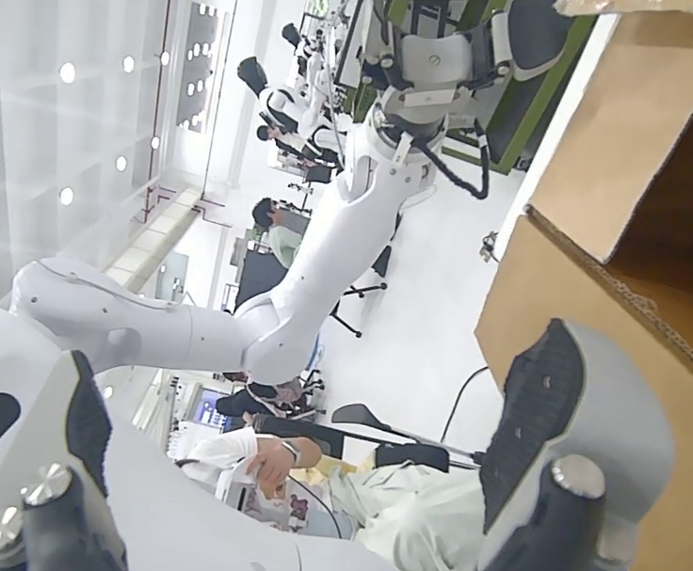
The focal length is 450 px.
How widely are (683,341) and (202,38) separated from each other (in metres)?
7.073

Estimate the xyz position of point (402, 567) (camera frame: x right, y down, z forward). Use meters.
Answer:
(0.096, 0.503, 0.757)

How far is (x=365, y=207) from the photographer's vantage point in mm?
534

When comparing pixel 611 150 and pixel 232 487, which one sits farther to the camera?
pixel 232 487

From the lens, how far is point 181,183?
6533 mm

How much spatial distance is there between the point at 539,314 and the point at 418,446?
0.930m

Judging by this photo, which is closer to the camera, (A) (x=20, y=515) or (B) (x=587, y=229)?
(A) (x=20, y=515)

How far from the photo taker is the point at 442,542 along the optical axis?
2.415 ft

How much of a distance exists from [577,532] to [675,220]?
0.384 meters

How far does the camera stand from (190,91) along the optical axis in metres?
6.242

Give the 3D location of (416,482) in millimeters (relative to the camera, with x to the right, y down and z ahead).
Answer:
(145, 426, 948)

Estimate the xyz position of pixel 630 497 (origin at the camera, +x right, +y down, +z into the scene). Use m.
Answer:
(0.049, 0.036, 0.075)

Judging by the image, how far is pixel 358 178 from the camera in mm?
512

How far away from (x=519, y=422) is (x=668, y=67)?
0.267 meters

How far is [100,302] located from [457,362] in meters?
1.789

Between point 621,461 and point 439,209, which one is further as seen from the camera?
point 439,209

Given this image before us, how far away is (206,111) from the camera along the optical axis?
626.0 cm

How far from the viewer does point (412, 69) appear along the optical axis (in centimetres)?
36.6

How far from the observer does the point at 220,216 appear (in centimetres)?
635.6

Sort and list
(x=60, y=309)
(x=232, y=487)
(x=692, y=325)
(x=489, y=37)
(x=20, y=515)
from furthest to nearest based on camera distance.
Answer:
1. (x=232, y=487)
2. (x=60, y=309)
3. (x=489, y=37)
4. (x=692, y=325)
5. (x=20, y=515)

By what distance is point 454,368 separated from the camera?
2.078 m

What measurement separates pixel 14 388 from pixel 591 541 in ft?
1.204

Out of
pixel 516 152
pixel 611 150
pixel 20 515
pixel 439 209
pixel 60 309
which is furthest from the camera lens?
pixel 439 209
